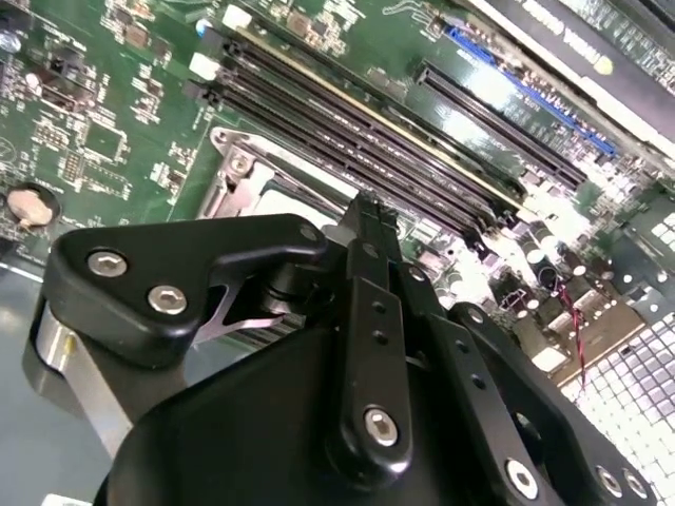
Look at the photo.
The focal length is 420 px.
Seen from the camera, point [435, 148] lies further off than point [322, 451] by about 12.2 cm.
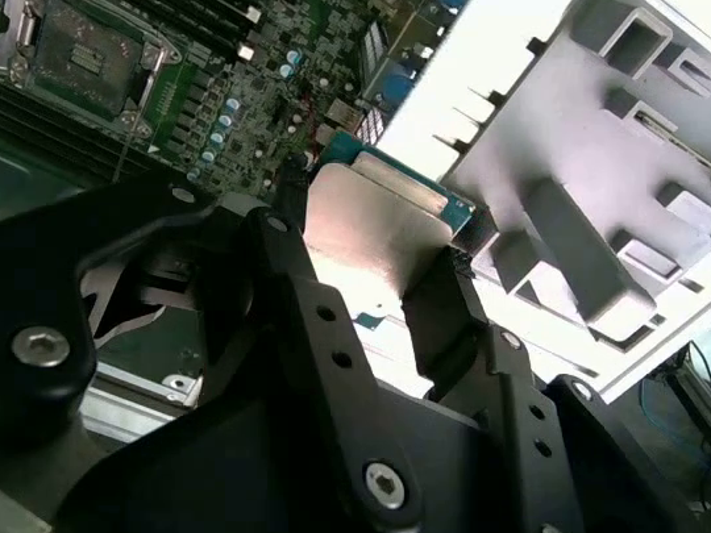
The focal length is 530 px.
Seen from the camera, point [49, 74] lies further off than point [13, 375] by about 26.1 cm.
